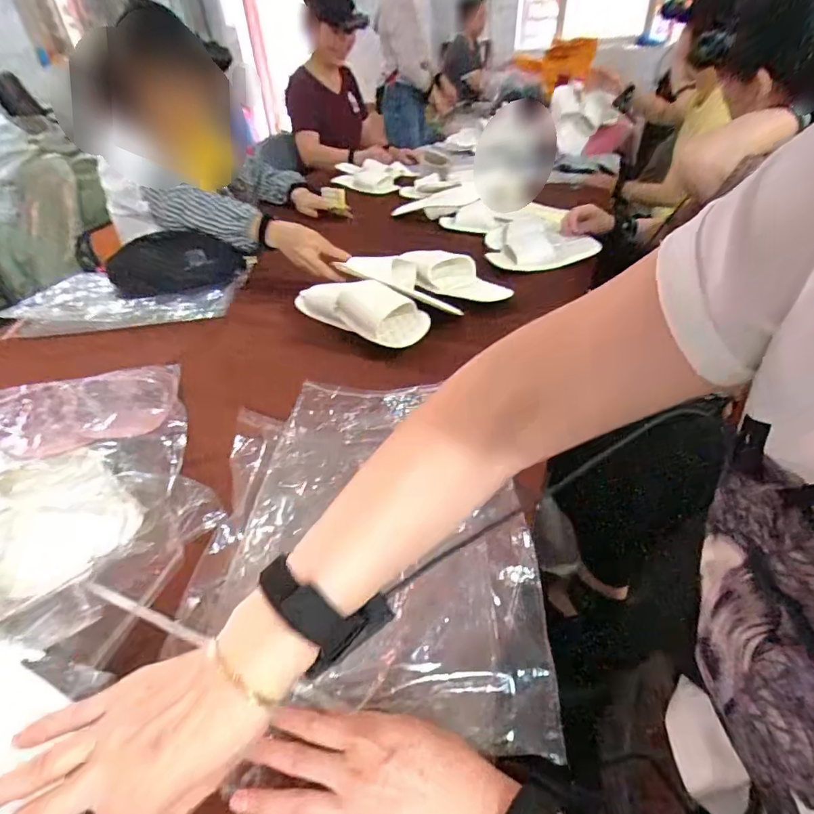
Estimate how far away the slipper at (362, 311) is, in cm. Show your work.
Opposite edges: (303, 289), (423, 338)
Physical span across the line of sight ~ 22.0 cm
Span in pixels = sqrt((423 - 303)**2 + (338 - 289)**2) = 130 px
Focal length ~ 470 px
Depth = focal length * physical span / span in pixels = 470 * 22.0 / 130 = 79.5 cm
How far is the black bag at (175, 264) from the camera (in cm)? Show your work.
Opposite edges: (105, 270), (242, 254)
Physical span across the line of sight ~ 27.8 cm
Span in pixels = sqrt((242 - 105)**2 + (270 - 254)**2) = 138 px
Depth = focal length * physical span / span in pixels = 470 * 27.8 / 138 = 94.7 cm
